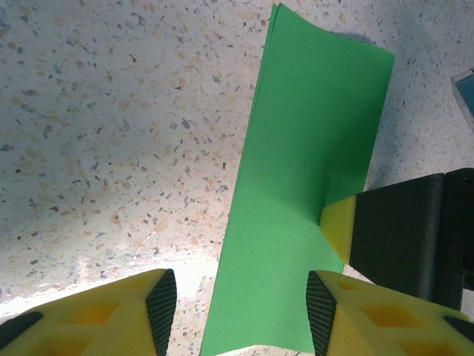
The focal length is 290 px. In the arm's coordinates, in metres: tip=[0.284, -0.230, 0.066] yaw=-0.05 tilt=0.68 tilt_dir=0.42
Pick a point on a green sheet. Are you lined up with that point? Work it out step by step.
Green sheet: at (323, 81)
Where the gripper would land if lowered vertically: (173, 231)
Offset right in the image ≈ 0.100 m
Offset up in the image ≈ 0.076 m
Image right, in the arm's axes = (cos(yaw), sin(yaw)) = (cos(-0.05), sin(-0.05)) = (0.999, -0.050)
Image up, in the arm's axes = (-sin(yaw), cos(yaw)) = (0.050, 0.999)
Move = offset right × image right + offset up × image up = 0.100 × (0.999, -0.050) + 0.076 × (0.050, 0.999) = (0.104, 0.071) m
Target = tip + move = (0.284, -0.230) + (0.104, 0.071) = (0.388, -0.159) m
Length of the move = √(0.104² + 0.071²) = 0.126 m
Lined up (within 0.02 m)? 0.126 ≥ 0.02, so no
